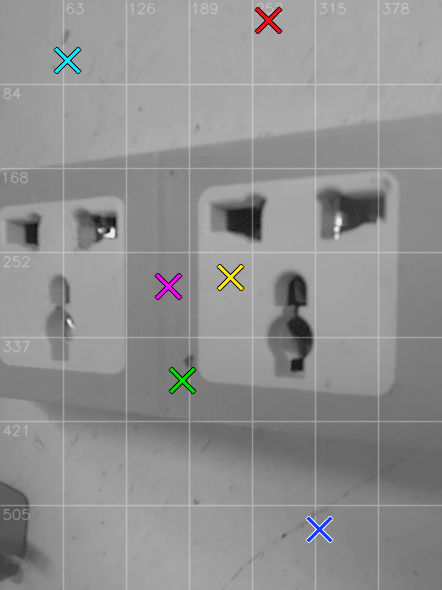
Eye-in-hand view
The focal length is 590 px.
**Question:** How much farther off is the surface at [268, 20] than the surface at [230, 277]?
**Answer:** 0.036 meters.

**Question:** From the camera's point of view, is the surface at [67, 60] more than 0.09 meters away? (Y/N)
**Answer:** Y.

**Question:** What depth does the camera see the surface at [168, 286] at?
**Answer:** 0.111 meters.

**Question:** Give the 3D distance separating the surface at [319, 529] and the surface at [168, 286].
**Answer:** 0.062 meters.

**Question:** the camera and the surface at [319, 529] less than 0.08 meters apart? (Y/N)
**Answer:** N.

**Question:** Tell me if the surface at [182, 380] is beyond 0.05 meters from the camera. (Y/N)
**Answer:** Y.

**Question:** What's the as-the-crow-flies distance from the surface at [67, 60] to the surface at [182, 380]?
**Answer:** 0.102 meters.

